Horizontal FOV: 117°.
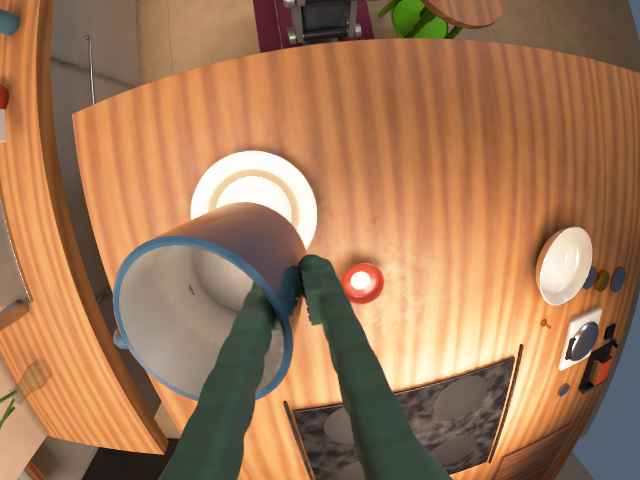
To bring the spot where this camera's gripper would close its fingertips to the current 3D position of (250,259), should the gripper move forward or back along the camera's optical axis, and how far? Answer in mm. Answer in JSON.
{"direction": "back", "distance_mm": 51}

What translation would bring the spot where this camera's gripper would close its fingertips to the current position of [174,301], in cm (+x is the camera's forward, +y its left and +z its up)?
(0.9, 7.8, -1.6)

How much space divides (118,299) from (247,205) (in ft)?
0.312

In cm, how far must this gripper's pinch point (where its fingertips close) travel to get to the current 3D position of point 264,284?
5.5

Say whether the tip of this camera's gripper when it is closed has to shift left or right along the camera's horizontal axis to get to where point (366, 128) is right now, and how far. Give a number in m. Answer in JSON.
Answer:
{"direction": "right", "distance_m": 0.111}

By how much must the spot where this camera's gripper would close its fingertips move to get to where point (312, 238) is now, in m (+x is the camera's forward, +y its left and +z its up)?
(0.487, 0.003, 0.025)

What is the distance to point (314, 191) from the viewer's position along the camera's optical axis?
0.656 metres

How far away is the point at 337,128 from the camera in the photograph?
2.047 feet

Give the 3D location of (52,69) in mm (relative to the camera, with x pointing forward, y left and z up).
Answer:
(666, 890, 567)

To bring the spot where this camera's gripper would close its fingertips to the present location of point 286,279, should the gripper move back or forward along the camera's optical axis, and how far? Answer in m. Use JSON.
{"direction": "back", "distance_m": 0.033}

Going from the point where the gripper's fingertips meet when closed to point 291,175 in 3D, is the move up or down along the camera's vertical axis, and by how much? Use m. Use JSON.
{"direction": "up", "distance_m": 0.152}

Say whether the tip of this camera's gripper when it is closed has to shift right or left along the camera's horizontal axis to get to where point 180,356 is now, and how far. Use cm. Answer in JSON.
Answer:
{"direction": "left", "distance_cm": 6.6}

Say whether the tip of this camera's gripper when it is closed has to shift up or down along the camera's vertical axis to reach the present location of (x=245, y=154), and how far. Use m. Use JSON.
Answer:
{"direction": "up", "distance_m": 0.194}

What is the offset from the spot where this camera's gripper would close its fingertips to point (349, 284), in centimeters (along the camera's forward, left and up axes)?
(53.5, -8.0, -7.9)

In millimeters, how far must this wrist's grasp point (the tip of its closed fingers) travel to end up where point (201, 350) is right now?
73

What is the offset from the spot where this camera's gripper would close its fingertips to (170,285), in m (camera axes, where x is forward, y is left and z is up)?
(0.008, 0.080, -0.006)

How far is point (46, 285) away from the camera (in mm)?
689

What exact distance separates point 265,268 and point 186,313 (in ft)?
0.315

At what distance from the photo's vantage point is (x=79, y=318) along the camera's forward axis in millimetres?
722
